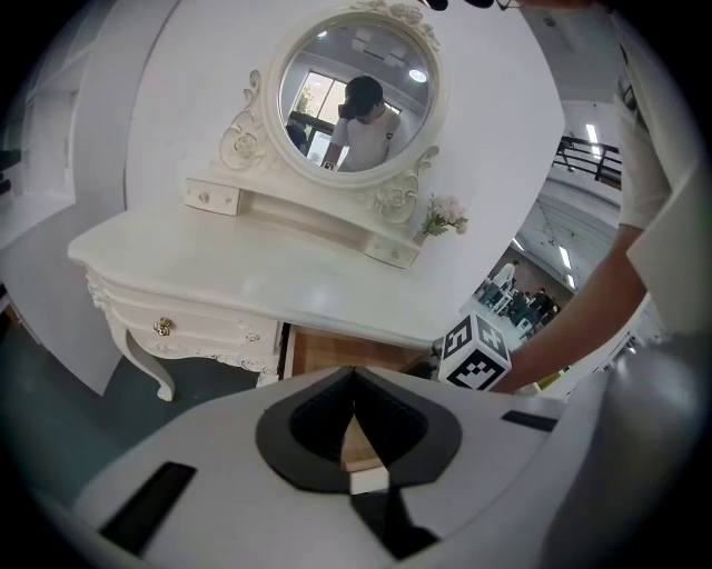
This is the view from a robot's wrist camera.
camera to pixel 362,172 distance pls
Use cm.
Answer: 46 cm
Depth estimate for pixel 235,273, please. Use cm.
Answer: 24 cm
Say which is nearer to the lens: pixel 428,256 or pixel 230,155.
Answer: pixel 230,155
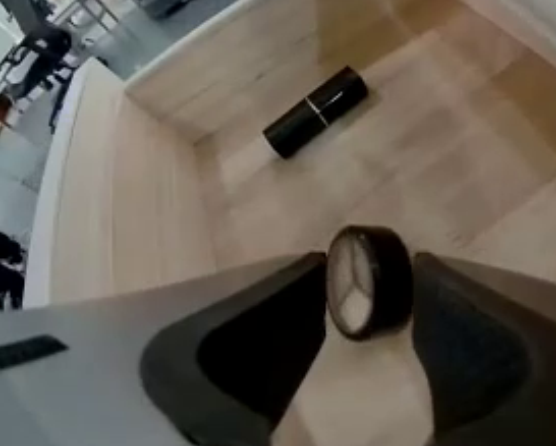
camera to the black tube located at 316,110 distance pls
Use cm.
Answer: 19 cm
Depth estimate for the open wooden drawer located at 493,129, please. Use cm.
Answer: 14 cm
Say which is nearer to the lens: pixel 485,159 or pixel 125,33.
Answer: pixel 485,159
